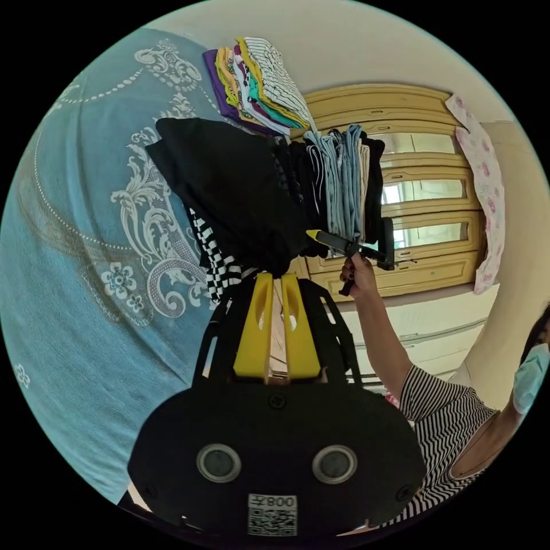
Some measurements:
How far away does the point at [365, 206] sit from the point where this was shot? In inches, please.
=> 16.8 inches
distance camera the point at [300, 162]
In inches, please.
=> 14.8 inches
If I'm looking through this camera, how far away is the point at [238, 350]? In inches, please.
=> 2.7 inches
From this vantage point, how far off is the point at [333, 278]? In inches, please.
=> 57.6 inches
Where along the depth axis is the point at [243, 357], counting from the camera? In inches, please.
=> 2.6 inches
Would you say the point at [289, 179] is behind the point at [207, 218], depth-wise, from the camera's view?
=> Yes
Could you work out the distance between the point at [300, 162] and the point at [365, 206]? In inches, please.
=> 9.3 inches
